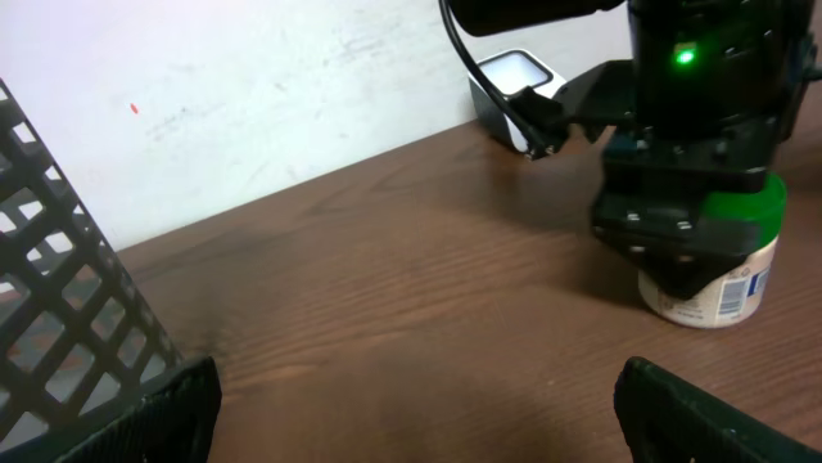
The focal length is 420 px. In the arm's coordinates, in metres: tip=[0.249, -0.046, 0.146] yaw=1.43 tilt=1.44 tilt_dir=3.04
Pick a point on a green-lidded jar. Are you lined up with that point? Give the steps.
Green-lidded jar: pixel (726, 302)
Spot straight below the gripper: below the picture
Offset right in the picture ≈ 0.152 m
Offset up in the picture ≈ 0.117 m
Picture right, in the arm's axes = (cos(yaw), sin(yaw)) = (cos(1.43), sin(1.43)) = (0.140, 0.990)
Picture up, in the arm's axes = (-sin(yaw), cos(yaw)) = (-0.990, 0.140)
Move = offset right × picture right + offset up × picture up = 0.152 × (0.140, 0.990) + 0.117 × (-0.990, 0.140) = (-0.095, 0.167) m
Target = tip + move = (0.249, -0.046) + (-0.095, 0.167) = (0.154, 0.121) m
Distance to move = √((-0.095)² + 0.167²) = 0.192 m
Lined up (within 0.02 m)? 0.192 ≥ 0.02, so no
